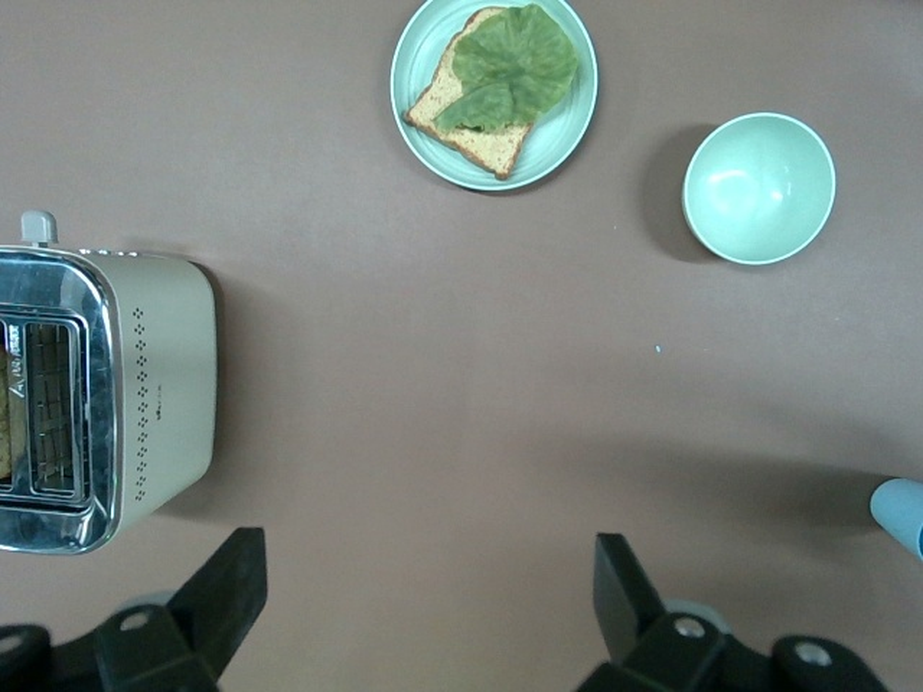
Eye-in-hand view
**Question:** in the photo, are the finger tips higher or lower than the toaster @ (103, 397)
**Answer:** lower

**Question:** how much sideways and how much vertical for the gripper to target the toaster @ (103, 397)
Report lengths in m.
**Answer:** left 0.275, up 0.003

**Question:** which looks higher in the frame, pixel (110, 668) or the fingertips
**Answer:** the fingertips

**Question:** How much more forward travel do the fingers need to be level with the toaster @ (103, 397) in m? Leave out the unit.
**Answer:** 0.271

